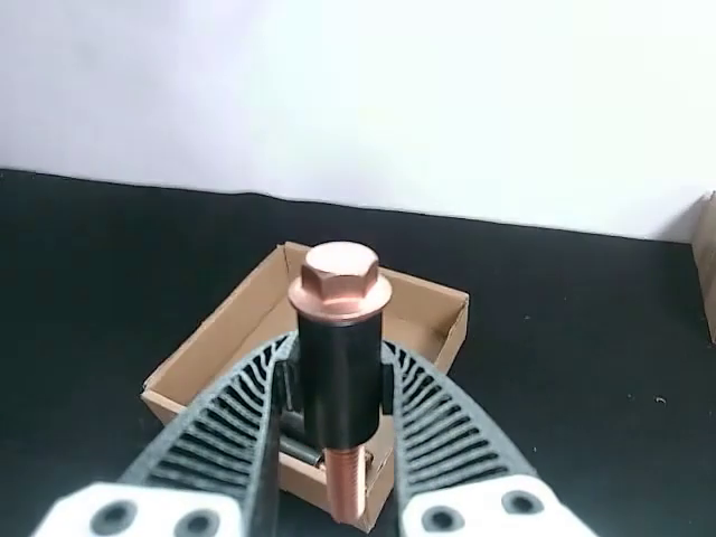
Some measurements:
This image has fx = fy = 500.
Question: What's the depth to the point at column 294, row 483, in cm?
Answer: About 28.0 cm

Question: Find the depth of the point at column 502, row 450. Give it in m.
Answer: About 0.087 m

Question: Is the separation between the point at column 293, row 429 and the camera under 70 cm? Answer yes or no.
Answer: Yes

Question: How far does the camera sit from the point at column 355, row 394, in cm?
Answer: About 11.7 cm

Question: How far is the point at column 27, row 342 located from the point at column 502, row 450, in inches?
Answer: About 16.8 in

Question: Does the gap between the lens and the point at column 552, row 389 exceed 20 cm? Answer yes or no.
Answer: Yes

